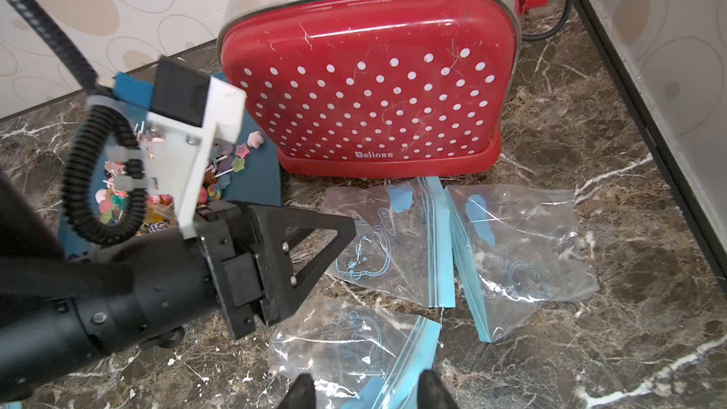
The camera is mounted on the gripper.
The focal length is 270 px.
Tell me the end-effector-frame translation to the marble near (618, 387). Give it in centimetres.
23.6 to the right, then 14.9 down, then 10.7 forward
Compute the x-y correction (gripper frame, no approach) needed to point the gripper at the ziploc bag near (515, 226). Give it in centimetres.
16.7 to the right, then 4.7 down
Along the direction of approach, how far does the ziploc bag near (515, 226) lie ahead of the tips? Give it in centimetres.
21.8
